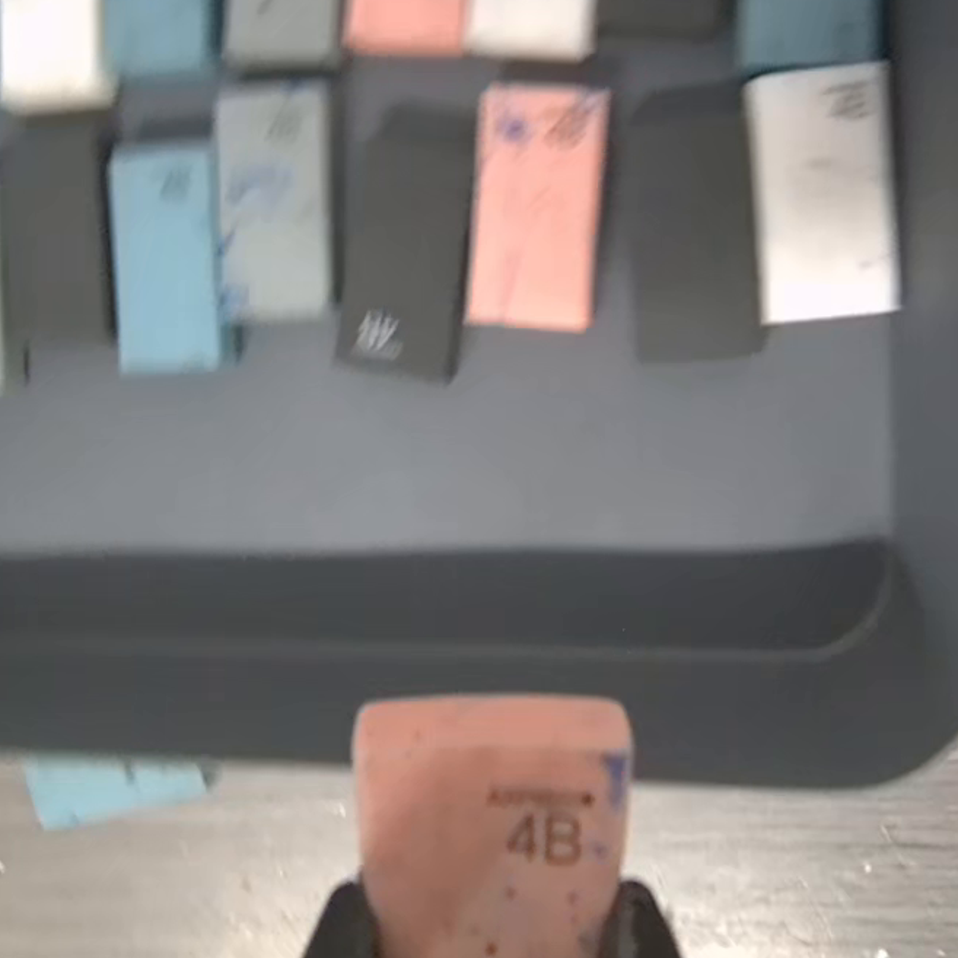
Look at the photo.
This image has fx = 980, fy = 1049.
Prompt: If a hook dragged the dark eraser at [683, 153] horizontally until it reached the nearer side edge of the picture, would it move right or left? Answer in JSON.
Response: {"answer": "right"}

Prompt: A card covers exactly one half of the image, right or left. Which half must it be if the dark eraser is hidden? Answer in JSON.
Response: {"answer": "right"}

